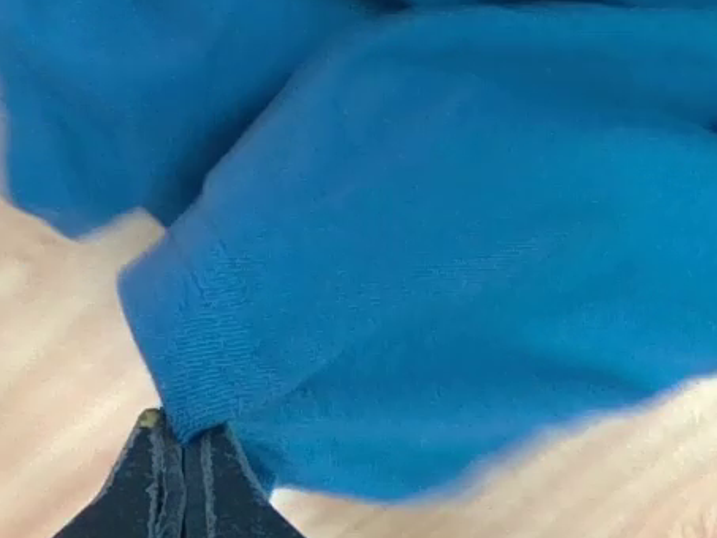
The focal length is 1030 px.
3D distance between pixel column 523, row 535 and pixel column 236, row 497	26 cm
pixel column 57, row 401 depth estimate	34 cm
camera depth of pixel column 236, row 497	10 cm
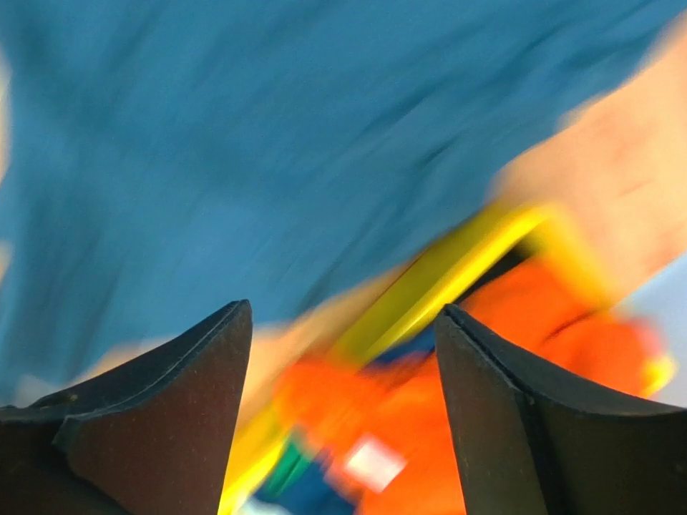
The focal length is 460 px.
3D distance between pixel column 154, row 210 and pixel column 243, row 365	17 cm
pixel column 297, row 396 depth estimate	27 cm
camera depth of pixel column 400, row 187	31 cm
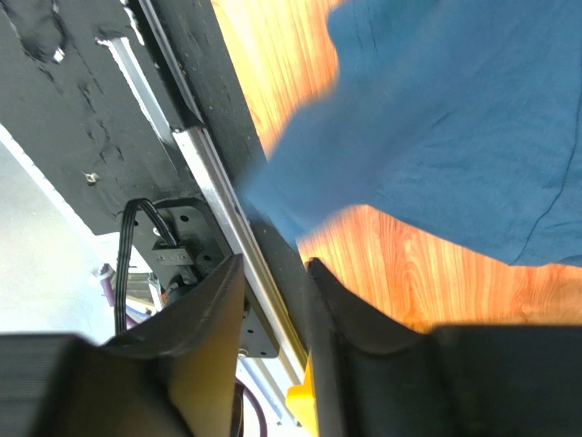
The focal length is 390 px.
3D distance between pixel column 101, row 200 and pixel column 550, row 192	27 cm
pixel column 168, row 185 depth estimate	25 cm
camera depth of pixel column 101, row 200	26 cm
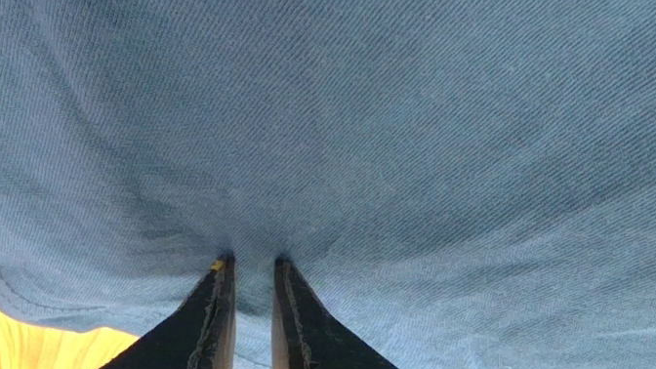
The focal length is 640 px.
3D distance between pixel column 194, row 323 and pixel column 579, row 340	10 cm
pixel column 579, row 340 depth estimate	16 cm
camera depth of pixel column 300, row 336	10 cm
